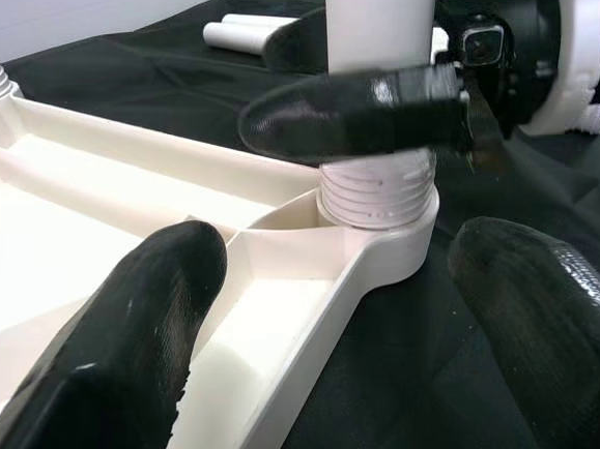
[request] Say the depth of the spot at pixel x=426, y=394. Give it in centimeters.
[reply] I'd say 16.5cm.
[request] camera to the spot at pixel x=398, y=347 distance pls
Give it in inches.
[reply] I'd say 7.2in.
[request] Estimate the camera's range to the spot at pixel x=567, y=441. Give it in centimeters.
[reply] 6.3cm from the camera.
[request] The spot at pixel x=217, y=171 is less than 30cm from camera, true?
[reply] yes
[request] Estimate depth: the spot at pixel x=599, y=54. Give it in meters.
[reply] That's 0.119m.
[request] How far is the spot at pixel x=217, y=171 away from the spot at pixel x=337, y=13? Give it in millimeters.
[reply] 134mm
